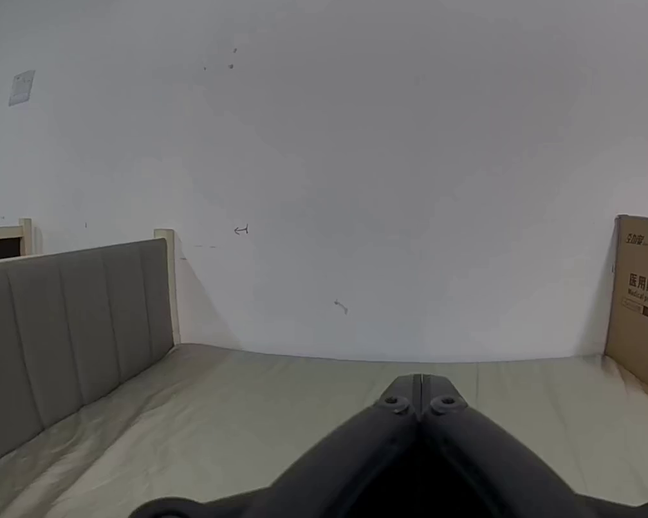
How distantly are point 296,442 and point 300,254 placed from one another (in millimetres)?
596

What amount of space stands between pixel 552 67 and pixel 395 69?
0.53 m

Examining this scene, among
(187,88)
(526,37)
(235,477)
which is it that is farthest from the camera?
(187,88)

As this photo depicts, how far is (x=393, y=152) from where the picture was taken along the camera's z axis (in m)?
1.06

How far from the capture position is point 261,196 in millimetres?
1160

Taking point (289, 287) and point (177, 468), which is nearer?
point (177, 468)

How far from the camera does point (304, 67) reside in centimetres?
107.8

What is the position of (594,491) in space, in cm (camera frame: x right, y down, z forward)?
(42.9, 43.2, 43.0)

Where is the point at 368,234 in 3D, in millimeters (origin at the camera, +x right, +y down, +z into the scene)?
(134, -74, 1108)

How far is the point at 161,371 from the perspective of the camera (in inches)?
40.00

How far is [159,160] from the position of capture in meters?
1.21

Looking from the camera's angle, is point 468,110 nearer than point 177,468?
No

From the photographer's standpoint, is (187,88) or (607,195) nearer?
(607,195)

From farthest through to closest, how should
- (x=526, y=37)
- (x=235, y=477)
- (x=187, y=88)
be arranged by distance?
(x=187, y=88), (x=526, y=37), (x=235, y=477)

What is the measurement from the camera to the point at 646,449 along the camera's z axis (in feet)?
1.57

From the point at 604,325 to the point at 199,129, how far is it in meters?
1.56

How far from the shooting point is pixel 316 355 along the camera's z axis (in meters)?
1.20

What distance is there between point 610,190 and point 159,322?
155.2 cm

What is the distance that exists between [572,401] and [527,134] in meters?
0.81

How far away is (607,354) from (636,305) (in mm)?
249

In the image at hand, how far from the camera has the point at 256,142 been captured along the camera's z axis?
1.14m

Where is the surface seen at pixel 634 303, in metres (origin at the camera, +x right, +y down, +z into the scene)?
(0.938, 0.169, 0.836)

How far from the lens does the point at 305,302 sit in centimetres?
117.8
